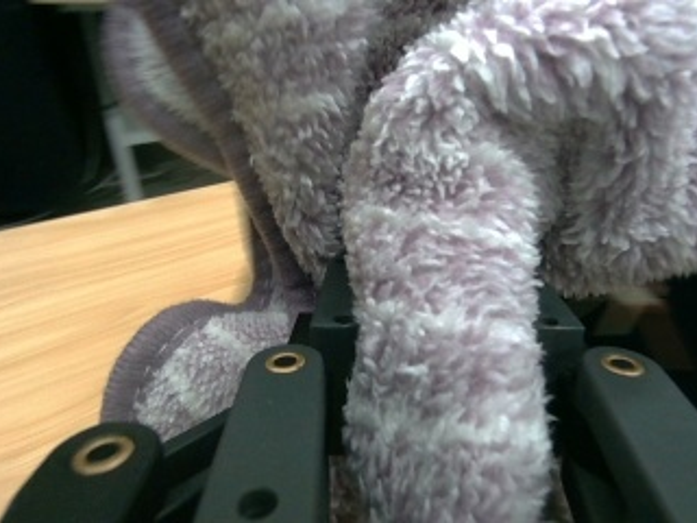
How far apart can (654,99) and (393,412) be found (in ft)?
0.206

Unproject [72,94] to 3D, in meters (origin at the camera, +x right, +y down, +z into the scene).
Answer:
(-0.814, -0.495, 1.441)

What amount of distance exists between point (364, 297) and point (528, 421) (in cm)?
3.2

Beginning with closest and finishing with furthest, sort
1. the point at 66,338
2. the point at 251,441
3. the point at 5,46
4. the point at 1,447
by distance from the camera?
the point at 251,441 → the point at 1,447 → the point at 66,338 → the point at 5,46

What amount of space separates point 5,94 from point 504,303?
64.90 inches

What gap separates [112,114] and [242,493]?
1.798m

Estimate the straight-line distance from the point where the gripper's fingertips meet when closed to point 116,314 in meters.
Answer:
0.289

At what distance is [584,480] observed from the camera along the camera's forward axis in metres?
0.066

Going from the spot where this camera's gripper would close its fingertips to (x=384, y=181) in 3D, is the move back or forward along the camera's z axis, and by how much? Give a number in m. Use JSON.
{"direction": "back", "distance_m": 0.031}

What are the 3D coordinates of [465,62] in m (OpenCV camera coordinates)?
(0.019, -0.032, 0.073)

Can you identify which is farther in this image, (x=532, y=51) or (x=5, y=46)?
(x=5, y=46)

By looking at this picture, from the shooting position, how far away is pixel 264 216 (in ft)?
0.410

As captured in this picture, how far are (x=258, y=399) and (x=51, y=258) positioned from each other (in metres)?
0.399

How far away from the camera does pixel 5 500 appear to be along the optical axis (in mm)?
227

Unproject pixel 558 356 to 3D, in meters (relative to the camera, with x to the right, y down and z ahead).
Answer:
(0.035, 0.016, 0.077)

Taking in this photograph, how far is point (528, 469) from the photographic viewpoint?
6.3 cm

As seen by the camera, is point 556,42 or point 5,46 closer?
point 556,42

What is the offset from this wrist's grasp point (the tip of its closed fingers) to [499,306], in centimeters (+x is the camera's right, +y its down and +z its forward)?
(0.5, 0.0, -4.3)

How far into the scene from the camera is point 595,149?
7.6cm

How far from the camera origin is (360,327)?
0.080 m

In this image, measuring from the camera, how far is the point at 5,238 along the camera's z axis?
0.418 metres

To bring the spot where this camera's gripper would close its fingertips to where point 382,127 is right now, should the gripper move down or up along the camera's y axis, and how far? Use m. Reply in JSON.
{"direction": "up", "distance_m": 0.029}

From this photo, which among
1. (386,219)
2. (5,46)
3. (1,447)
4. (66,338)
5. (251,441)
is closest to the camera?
(251,441)

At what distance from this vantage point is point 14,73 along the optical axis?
1.295 meters

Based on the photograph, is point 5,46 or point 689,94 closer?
point 689,94

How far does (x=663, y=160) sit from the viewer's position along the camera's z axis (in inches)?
2.86

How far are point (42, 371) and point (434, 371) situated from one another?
0.301 meters
